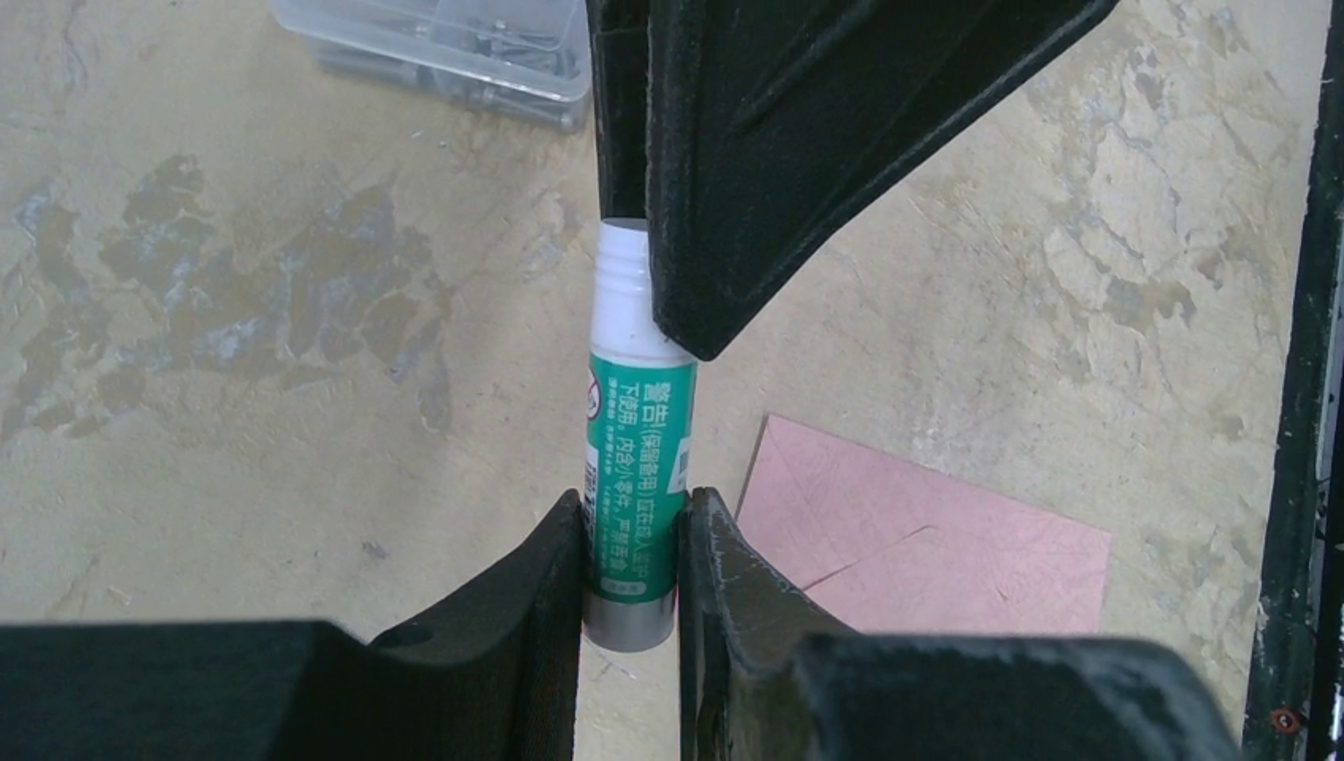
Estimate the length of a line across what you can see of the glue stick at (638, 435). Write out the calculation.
True size ≈ 1.8 cm
Endpoints: (588, 432), (688, 438)
Size in pixels = √((688 - 588)² + (438 - 432)²) = 100 px
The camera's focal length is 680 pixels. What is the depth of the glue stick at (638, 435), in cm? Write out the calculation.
Distance from the camera = focal length · true size / size in pixels = 680 · 1.8 / 100 = 12.2 cm
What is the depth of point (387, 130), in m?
0.311
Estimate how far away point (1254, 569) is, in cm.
30.8
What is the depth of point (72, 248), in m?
0.283
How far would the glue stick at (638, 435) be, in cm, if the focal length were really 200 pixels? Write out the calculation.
Distance from the camera = focal length · true size / size in pixels = 200 · 1.8 / 100 = 3.6 cm
